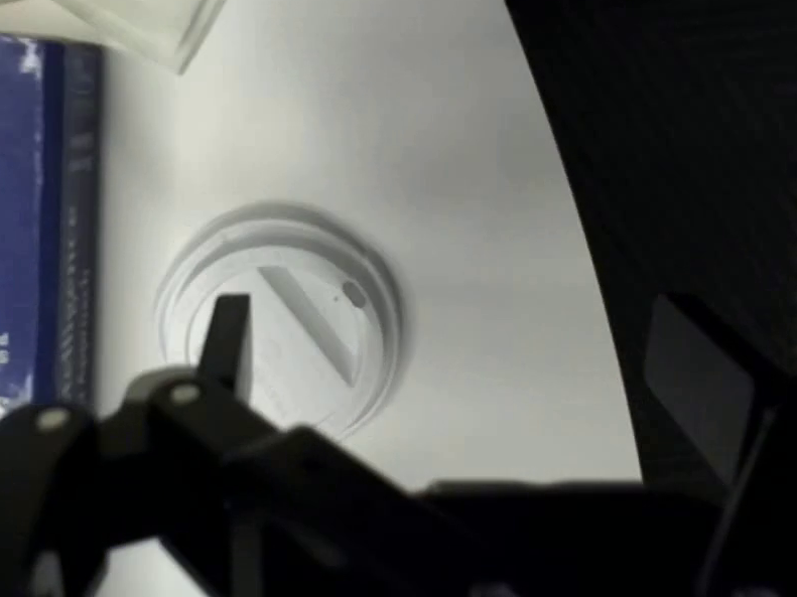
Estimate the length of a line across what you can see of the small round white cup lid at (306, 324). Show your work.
Actual size ≈ 8.9 cm
Endpoints: (183, 252), (393, 376)
Apparent size = √((393 - 183)² + (376 - 252)²) = 244 px
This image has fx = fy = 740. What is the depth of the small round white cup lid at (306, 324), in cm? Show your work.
Depth = focal length × actual size / apparent size = 740 × 8.9 / 244 = 27.0 cm
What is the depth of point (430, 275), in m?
0.269
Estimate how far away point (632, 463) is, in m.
0.284
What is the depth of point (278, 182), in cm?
26.2
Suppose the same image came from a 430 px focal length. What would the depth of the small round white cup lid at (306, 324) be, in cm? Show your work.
Depth = focal length × actual size / apparent size = 430 × 8.9 / 244 = 15.7 cm
